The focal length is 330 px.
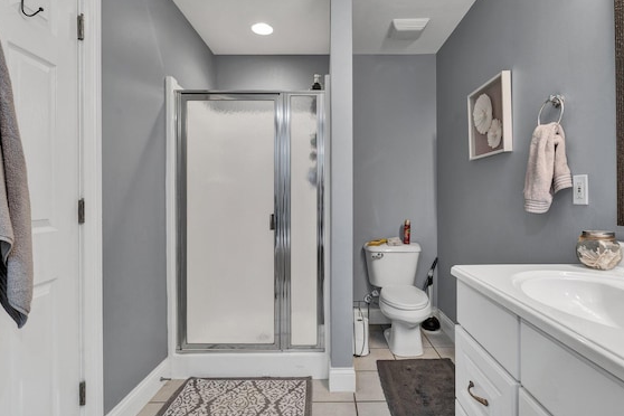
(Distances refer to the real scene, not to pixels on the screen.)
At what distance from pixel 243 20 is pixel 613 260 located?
2.57 metres

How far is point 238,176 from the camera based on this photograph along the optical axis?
7.14 feet

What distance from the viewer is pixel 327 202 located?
6.96ft

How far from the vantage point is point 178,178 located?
2184 mm

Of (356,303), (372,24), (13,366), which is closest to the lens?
(13,366)

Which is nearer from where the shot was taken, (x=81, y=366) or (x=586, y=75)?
(x=586, y=75)

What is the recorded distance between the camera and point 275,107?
7.04 ft

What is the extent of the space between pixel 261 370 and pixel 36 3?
2.13 meters

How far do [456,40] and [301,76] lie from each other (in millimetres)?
1352

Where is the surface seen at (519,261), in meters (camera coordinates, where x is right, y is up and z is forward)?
(1.10, -0.28, 1.71)

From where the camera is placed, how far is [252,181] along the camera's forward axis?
2175mm

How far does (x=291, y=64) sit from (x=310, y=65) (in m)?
0.18

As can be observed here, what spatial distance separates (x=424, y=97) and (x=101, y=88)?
8.16 ft

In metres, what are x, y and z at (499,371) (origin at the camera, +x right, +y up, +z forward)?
(0.48, -0.42, 0.84)

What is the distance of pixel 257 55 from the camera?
3.05 meters

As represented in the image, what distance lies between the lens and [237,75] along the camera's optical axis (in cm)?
309

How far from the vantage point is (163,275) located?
7.02ft

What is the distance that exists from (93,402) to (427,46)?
324 centimetres

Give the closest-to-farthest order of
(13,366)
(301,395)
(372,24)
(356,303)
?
(13,366), (301,395), (372,24), (356,303)

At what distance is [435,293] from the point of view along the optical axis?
297cm

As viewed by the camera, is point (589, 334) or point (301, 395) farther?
point (301, 395)

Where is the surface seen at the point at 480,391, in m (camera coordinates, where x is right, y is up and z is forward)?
(0.48, -0.53, 0.95)

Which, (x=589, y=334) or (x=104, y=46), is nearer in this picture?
(x=589, y=334)
